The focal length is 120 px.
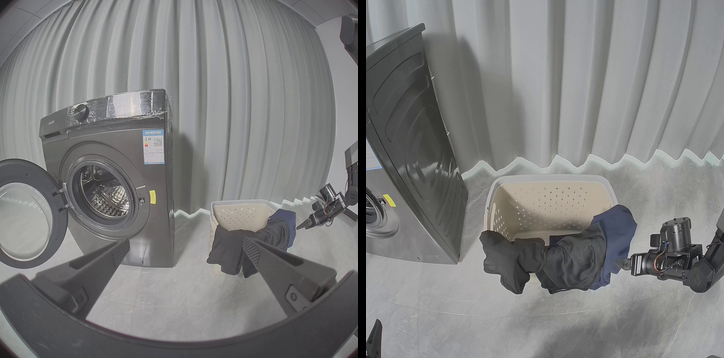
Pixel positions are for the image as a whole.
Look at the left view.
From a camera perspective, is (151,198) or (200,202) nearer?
(151,198)

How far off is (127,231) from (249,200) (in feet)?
2.220

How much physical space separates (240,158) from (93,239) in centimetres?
115.4

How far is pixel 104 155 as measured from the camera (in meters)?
0.391

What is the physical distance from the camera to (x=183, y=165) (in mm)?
975

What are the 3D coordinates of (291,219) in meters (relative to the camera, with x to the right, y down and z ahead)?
(0.515, 0.187, 0.410)

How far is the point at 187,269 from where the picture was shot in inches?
23.49

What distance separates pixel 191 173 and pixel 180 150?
0.649 ft

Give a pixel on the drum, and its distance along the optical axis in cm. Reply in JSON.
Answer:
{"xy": [102, 191], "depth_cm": 75.8}

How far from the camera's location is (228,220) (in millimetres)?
684

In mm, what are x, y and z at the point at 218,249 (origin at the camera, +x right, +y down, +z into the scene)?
(160, 292, 439)

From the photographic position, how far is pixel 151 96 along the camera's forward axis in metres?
0.322

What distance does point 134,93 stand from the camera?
320mm

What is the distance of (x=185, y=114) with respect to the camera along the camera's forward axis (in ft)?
2.768

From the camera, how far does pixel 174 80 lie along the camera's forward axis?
746 millimetres

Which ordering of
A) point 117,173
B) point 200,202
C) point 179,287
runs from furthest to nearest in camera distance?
point 200,202 > point 179,287 > point 117,173

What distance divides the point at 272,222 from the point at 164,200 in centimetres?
52.5

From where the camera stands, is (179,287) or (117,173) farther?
(179,287)
